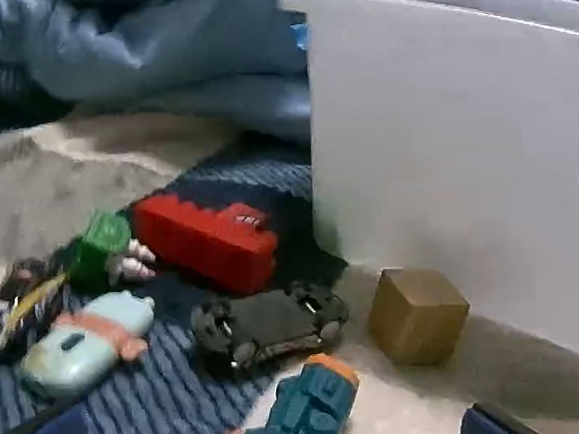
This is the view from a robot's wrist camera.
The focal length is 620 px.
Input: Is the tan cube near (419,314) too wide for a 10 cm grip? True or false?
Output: false
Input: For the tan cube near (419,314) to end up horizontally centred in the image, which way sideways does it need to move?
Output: left
